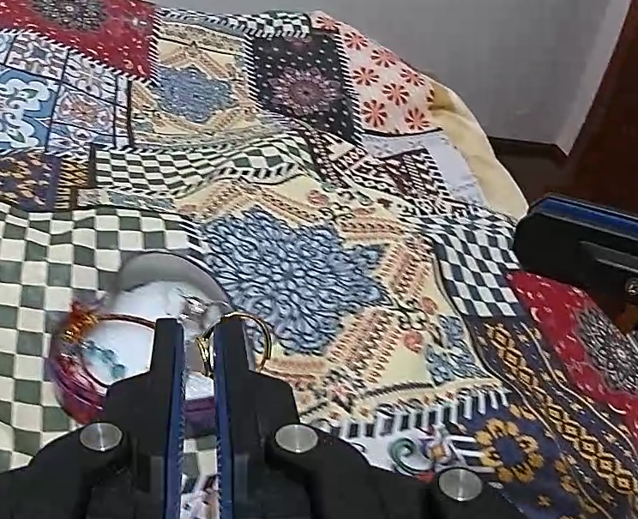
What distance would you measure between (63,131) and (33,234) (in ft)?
0.71

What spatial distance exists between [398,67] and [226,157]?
0.43 m

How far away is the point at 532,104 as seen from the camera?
204.0cm

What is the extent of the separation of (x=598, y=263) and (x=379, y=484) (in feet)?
0.29

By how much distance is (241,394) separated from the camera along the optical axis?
0.10 m

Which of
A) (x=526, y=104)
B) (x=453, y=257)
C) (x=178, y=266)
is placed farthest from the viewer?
(x=526, y=104)

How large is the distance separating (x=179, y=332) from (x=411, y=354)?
0.644 feet

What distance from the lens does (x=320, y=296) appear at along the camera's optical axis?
0.33m

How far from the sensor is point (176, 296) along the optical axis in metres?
0.27

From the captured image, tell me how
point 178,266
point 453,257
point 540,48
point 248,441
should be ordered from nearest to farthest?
1. point 248,441
2. point 178,266
3. point 453,257
4. point 540,48

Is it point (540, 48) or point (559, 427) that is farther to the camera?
point (540, 48)

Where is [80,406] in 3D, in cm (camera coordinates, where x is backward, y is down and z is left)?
(-21.9, 7.1, 10.6)

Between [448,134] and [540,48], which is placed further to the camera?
[540,48]

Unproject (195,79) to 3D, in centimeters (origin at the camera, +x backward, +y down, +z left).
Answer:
(-64.9, -23.6, 15.8)

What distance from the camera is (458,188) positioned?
0.64m

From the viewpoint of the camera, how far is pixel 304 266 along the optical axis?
34.7 centimetres

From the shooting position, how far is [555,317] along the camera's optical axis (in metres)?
0.41

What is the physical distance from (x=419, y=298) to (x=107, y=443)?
27.2 cm

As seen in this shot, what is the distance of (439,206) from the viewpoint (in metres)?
0.52

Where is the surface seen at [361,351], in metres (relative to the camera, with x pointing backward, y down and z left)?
(-0.284, 0.050, -0.024)

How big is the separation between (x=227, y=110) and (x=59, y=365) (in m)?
0.45

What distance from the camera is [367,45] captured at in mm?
773
